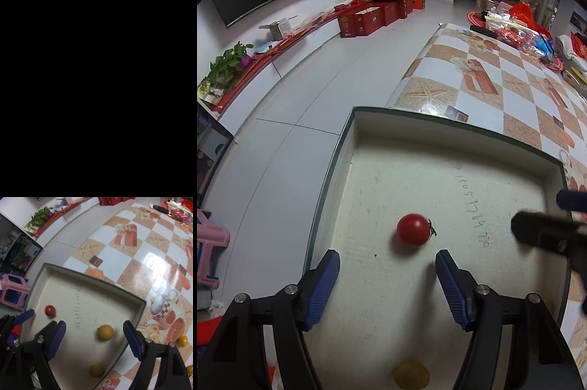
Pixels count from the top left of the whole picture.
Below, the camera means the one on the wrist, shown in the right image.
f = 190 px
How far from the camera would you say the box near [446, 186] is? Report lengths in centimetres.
Maybe 14.6 centimetres.

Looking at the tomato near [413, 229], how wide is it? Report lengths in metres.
0.025 metres, roughly.

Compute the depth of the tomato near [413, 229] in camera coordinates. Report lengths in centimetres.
Approximately 11.9 centimetres.

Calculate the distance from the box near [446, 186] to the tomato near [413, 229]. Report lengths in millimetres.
Estimated: 51 millimetres.

